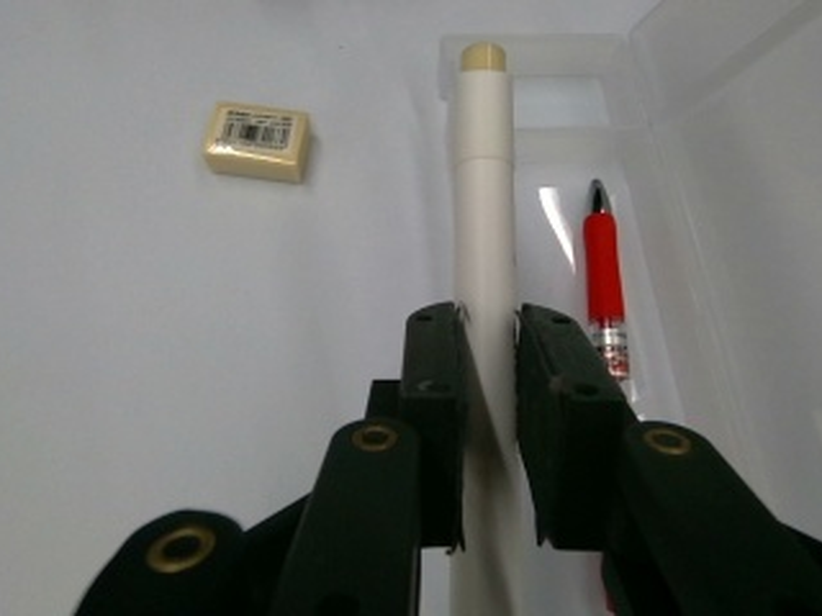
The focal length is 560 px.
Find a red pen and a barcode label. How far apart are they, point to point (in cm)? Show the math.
Red pen: at (599, 224), depth ≈ 19.3 cm
Barcode label: at (260, 132), depth ≈ 19.2 cm
Gap in the image plane ≈ 12.1 cm
Depth gap = 19.3 − 19.2 = 0.1 cm
Total distance = √(gap in the image plane² + depth gap²) = √(12.1² + 0.1²) = 12.1 cm
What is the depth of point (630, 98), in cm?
21.4
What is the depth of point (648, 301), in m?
0.196
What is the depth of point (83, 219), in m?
0.189
